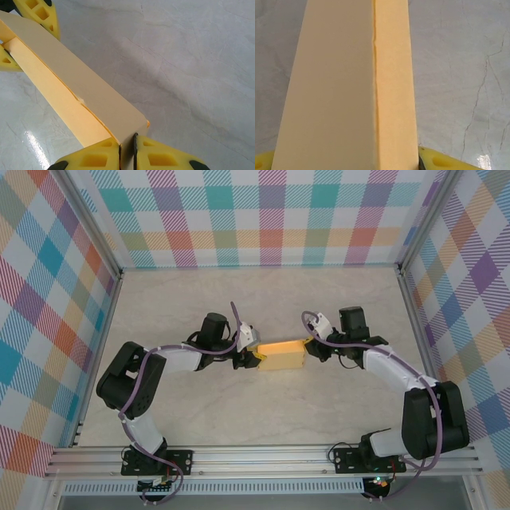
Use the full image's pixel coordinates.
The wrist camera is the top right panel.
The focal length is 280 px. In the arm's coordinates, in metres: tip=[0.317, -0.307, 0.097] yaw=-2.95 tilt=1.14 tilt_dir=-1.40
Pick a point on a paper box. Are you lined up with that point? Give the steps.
Paper box: at (340, 69)
Where the gripper would land, going straight down: (345, 167)
Offset right in the picture ≈ -0.003 m
Offset up in the picture ≈ 0.017 m
Picture right, in the arm's axes = (cos(yaw), sin(yaw)) = (cos(-2.95), sin(-2.95)) = (-0.982, -0.190)
Picture up, in the arm's axes = (-sin(yaw), cos(yaw)) = (0.190, -0.982)
Move = offset right × picture right + offset up × picture up = -0.003 × (-0.982, -0.190) + 0.017 × (0.190, -0.982) = (0.006, -0.016) m
New position = tip + move = (0.317, -0.307) + (0.006, -0.016) = (0.323, -0.323) m
Length of the move = √(0.006² + (-0.016)²) = 0.017 m
Lined up (within 0.02 m)? 0.017 < 0.02, so yes
